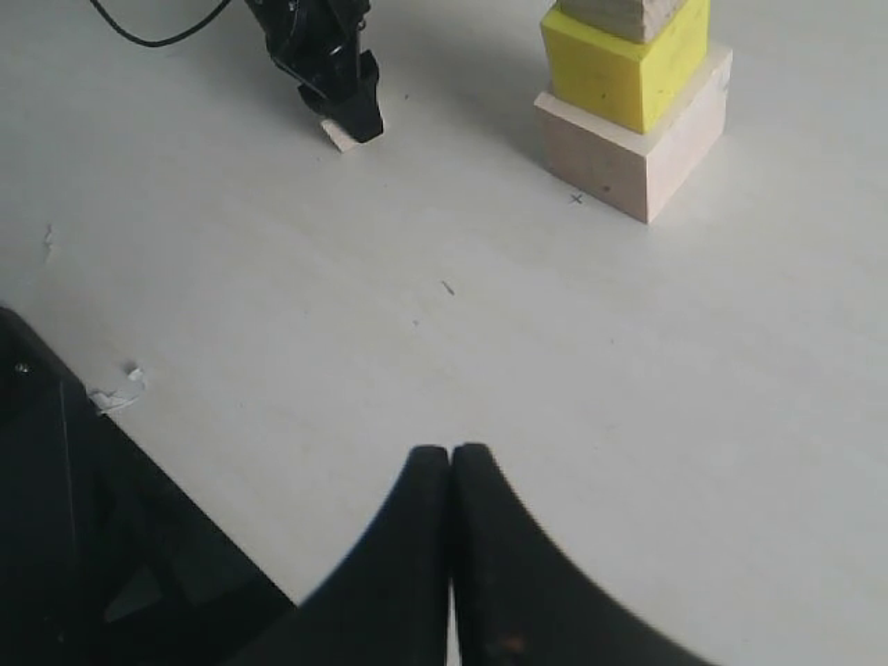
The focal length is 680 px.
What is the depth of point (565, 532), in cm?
39.3
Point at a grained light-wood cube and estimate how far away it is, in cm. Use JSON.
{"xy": [636, 21], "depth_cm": 32.0}
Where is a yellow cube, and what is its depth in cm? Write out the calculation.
Position in the image: (627, 82)
Endpoints: (551, 70), (698, 65)
Size in pixels = √((698 − 551)² + (70 − 65)²) = 147 px
Physical size ≈ 8.1 cm
Distance = focal length × physical size ÷ size in pixels = 680 × 8.1 ÷ 147 = 37.5 cm
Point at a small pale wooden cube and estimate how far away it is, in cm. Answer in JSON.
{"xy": [630, 169], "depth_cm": 40.0}
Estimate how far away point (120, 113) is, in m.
0.632
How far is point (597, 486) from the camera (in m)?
0.397
